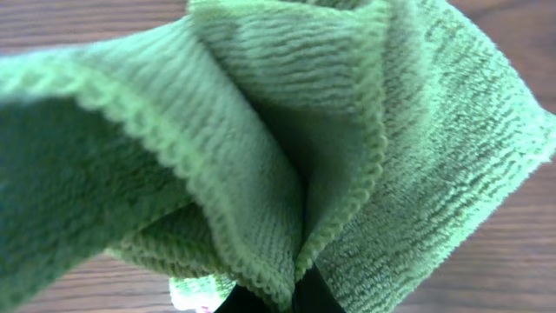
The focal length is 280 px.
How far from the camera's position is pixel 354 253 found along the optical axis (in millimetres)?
91

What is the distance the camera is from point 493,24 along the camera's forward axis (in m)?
0.205

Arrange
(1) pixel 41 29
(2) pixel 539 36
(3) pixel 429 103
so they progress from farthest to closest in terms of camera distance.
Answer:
(1) pixel 41 29 > (2) pixel 539 36 > (3) pixel 429 103

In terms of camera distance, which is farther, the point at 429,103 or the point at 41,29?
the point at 41,29

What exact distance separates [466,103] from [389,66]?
29mm

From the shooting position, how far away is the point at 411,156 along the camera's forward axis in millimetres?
92

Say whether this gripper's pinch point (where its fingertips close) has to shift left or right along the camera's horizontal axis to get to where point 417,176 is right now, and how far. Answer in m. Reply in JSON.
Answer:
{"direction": "right", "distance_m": 0.046}

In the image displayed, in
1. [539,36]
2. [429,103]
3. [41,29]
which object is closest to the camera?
[429,103]

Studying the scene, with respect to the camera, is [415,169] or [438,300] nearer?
[415,169]

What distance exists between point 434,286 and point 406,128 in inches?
7.02

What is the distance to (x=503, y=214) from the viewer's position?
207 millimetres

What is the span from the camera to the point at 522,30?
0.204 metres

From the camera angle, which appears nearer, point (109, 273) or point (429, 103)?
point (429, 103)

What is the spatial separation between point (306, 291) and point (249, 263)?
1.4 centimetres

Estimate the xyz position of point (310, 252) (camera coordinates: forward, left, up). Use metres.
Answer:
(0.078, -0.008, -0.026)

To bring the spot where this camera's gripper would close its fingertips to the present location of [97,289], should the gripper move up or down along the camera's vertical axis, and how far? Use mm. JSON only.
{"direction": "down", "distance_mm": 74}

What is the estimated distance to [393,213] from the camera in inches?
3.65

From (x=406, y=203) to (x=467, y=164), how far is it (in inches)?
0.92

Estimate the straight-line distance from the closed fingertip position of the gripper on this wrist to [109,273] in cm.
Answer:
20.0

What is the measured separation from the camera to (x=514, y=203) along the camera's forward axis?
206 millimetres

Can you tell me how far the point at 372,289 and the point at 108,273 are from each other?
223mm

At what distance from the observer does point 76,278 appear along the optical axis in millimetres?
229

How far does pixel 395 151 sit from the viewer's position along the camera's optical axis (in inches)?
3.60

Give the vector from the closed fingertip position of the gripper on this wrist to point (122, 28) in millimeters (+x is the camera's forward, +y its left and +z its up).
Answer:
(128, 125, 137)

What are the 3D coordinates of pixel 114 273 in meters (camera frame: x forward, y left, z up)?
(0.227, 0.135, -0.094)

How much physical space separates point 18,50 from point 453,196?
1.052 feet

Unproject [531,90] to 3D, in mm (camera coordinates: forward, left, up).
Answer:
(204, -184, 48)
